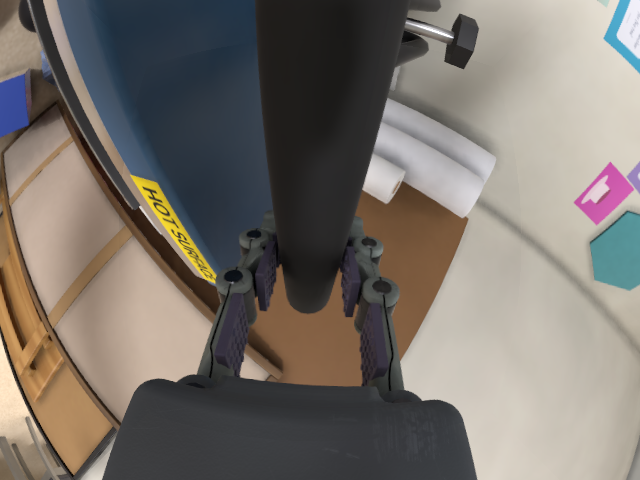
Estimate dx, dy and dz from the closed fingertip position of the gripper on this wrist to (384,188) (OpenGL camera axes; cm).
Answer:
(11.3, 8.9, -27.6)

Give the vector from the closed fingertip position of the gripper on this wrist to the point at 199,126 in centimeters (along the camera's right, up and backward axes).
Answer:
(-5.4, 5.8, 3.3)

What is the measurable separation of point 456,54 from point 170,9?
241 millimetres

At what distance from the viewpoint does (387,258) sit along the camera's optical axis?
495 millimetres

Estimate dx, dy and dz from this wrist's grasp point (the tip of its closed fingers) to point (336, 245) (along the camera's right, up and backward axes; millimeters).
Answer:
(11, 1, 41)

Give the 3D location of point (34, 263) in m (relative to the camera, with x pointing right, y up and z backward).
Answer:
(-0.605, -0.050, -0.296)

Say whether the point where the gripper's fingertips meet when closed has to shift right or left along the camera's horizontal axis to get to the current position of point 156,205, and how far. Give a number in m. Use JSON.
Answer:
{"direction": "left", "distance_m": 0.083}

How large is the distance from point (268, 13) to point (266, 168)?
0.181 m

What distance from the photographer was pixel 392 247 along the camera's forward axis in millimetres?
508

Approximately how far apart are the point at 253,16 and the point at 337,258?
5.56 inches

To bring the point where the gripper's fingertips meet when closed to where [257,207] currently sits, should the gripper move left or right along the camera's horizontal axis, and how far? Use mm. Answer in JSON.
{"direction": "left", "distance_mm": 50}

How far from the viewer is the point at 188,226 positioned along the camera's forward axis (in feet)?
0.425

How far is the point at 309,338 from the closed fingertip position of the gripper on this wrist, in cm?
31.3

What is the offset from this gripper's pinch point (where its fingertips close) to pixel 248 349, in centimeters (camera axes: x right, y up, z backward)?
(-10.5, -16.6, -22.0)

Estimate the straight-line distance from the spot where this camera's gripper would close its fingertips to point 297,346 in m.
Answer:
0.314

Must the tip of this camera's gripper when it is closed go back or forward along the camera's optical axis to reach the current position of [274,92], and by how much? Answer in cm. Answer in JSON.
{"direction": "back", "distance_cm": 9.3}

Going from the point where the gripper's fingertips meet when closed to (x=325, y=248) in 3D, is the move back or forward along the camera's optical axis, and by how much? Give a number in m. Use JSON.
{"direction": "back", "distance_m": 0.044}

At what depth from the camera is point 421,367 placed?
39.7 cm

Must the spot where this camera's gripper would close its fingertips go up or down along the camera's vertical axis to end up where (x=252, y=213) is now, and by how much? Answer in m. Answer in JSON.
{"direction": "up", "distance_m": 0.025}

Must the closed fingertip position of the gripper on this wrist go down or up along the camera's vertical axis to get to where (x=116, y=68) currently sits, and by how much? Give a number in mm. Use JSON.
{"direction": "up", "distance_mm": 58}
